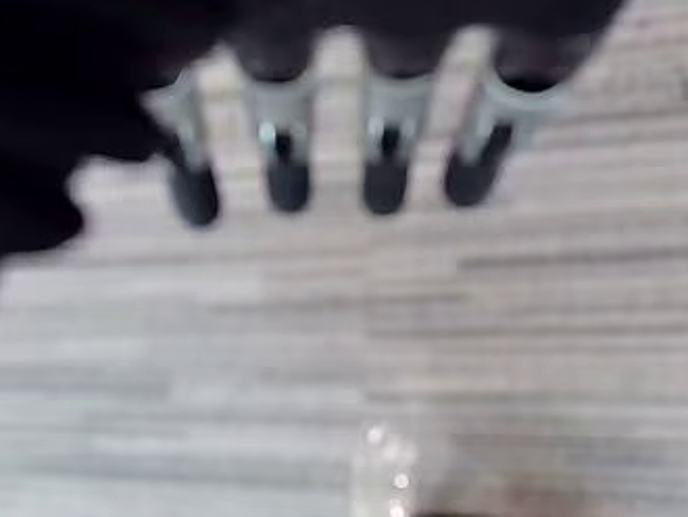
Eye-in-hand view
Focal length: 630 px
### Q: distance between the point at (309,472) and the point at (153,94) (centimeters)? Digits only.
61.5

### Checking: how far is the point at (153,94) from my camera right now (centimeters)? Digits only.
9.1

### Measure how far the point at (463,436) and the point at (272,7) are from each other. Measure in centimeters. Digits only.
61.0

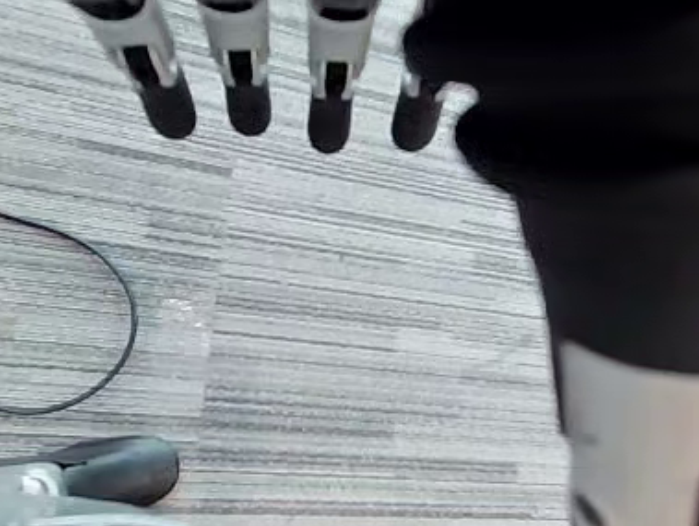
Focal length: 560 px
### Q: distance between the point at (2,310) and the point at (137,382) (centimeters)? Digits only.
15.0

### Checking: how far is the point at (476,240) from my camera right now (centimeters)? Digits only.
70.6

### Measure how far the point at (24,248) and the point at (565,464) are from each other. Measure in centimeters. Digits only.
66.1

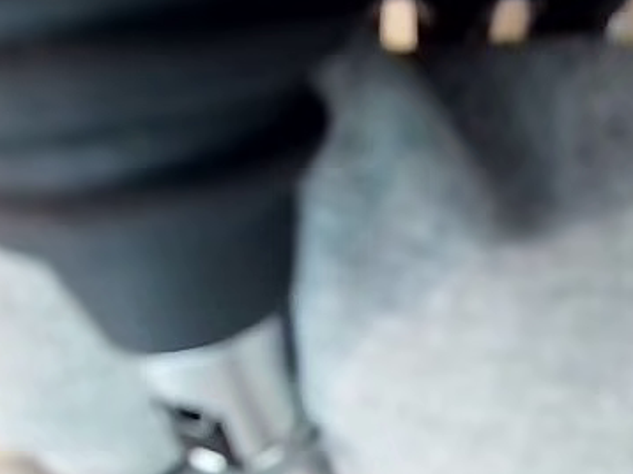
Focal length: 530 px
### Q: distance between the point at (170,20) and the point at (225,336) (centimeters)? Digits only.
3.3

### Checking: how far is the point at (589,71) from my camera right now (centimeters)? Digits only.
6.3

### Measure how far the point at (294,94) and the point at (352,204) are from each other. Measure in centimeters. Digits only.
1.6

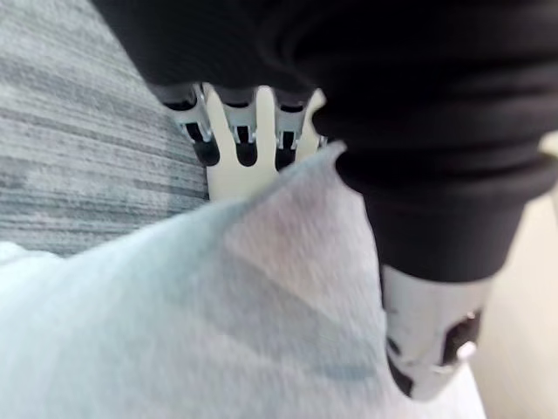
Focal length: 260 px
### Q: distance between the point at (147,320) and the point at (350,58) (centimeters)? Digits only.
12.2

### Checking: how far is the point at (53,405) from my camera right now (centimeters)? Digits only.
10.9

### Measure how far the point at (250,49) and the point at (381,332) are from each other. Measure in centimeters. Digits only.
10.1

